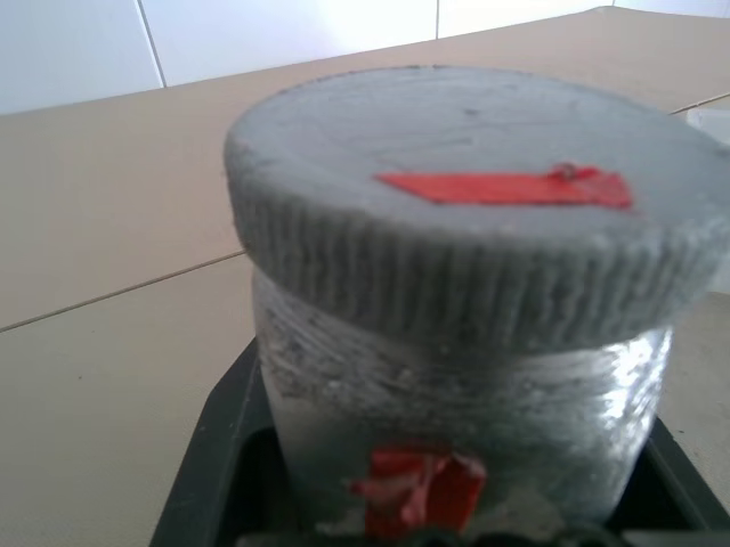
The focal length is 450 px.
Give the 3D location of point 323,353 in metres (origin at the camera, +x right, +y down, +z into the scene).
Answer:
(-0.005, 0.010, 0.059)

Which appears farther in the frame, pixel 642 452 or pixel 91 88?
pixel 91 88

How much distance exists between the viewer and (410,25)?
0.609 meters

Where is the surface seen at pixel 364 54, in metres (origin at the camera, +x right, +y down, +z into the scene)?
(-0.001, -0.291, 0.585)

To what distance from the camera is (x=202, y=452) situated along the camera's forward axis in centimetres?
6.1

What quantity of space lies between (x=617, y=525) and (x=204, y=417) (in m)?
0.061

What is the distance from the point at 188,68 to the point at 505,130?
54.1cm

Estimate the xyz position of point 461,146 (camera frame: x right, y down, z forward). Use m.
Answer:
(0.013, -0.017, 0.059)

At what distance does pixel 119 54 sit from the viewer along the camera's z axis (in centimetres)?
46.8

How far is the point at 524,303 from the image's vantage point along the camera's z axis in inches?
1.91

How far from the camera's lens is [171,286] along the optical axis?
0.678 ft

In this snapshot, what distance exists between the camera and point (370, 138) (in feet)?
0.197

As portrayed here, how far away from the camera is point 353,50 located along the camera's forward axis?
1.939 feet

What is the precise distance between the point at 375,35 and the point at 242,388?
2.050 feet

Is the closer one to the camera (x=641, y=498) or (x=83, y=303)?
(x=641, y=498)

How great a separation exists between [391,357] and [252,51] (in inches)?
22.35

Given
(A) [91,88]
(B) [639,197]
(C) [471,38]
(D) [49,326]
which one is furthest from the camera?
(C) [471,38]

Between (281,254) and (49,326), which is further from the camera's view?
(49,326)

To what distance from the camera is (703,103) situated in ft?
1.200

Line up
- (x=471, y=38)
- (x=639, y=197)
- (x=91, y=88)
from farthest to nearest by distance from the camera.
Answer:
(x=471, y=38)
(x=91, y=88)
(x=639, y=197)

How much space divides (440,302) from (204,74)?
1.847ft

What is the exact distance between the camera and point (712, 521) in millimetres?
56

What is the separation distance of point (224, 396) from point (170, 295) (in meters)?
0.148
